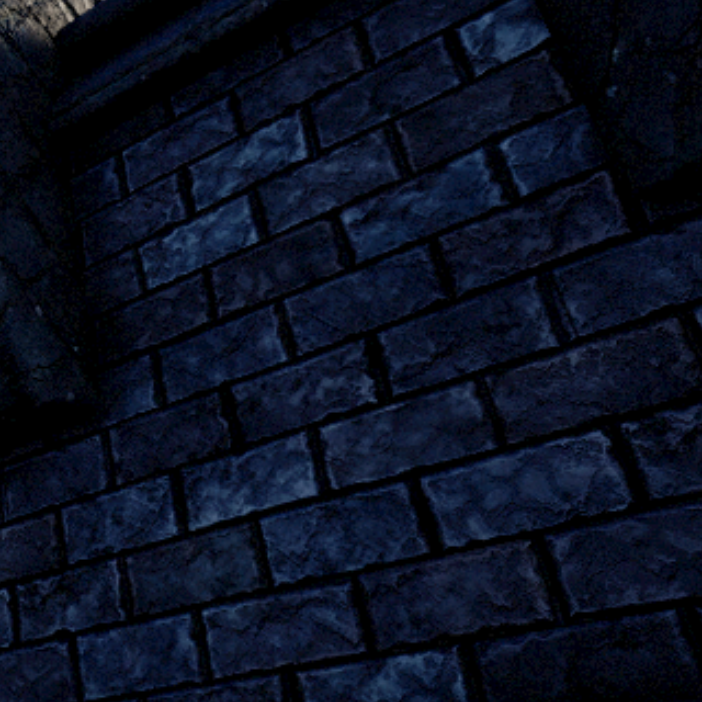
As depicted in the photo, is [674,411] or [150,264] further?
[150,264]

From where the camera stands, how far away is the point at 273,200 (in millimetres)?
1670

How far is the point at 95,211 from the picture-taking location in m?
1.88

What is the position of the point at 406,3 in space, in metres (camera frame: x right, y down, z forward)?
(0.13, -0.82, 1.60)

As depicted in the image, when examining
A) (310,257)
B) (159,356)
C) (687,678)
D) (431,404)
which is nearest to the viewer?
(687,678)

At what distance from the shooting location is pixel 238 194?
1.71 meters

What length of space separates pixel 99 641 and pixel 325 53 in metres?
1.52

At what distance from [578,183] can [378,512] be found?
0.76m

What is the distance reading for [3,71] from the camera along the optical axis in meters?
1.79

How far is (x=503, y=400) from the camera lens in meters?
1.42

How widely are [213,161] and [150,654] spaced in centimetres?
118

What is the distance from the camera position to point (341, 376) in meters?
1.55

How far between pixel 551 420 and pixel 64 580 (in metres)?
1.23

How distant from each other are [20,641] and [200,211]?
1.18 m

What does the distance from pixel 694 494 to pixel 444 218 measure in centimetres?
67

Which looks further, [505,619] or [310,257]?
[310,257]

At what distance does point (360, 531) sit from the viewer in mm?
1495

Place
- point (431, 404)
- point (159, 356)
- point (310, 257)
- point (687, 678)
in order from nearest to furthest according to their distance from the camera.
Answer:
point (687, 678)
point (431, 404)
point (310, 257)
point (159, 356)

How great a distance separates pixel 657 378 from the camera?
133 cm

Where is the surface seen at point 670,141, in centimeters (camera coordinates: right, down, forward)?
(55, -37, 128)

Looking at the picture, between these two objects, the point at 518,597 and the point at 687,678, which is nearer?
the point at 687,678

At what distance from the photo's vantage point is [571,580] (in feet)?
4.42

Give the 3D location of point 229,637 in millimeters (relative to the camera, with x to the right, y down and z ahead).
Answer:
(-270, 605, 1574)
